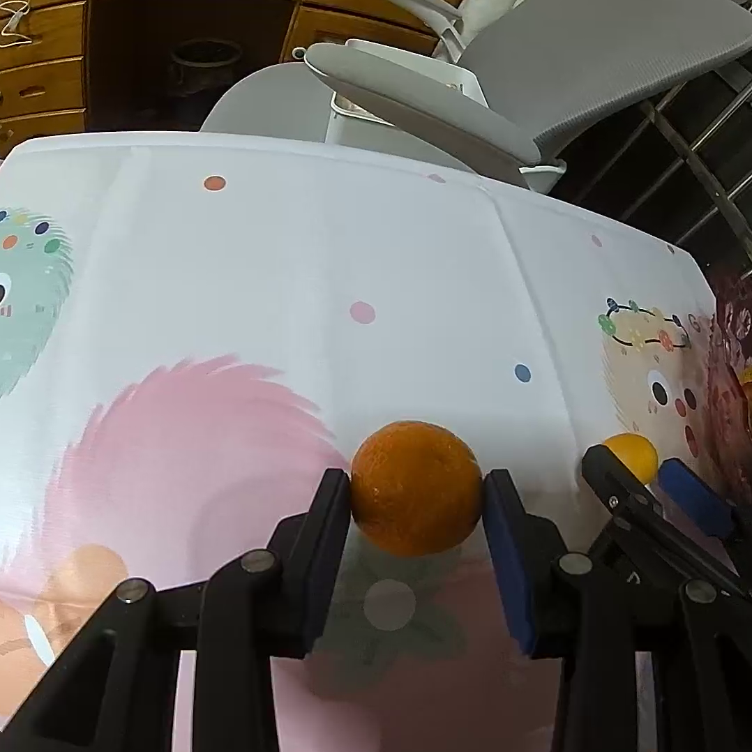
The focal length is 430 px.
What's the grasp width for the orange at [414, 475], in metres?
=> It's about 0.035 m across.
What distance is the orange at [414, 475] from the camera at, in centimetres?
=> That's 11.0 cm.
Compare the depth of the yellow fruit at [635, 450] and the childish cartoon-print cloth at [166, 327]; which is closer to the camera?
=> The childish cartoon-print cloth, I think.
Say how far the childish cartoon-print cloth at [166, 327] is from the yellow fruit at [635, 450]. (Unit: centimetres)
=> I get 22.9 cm.
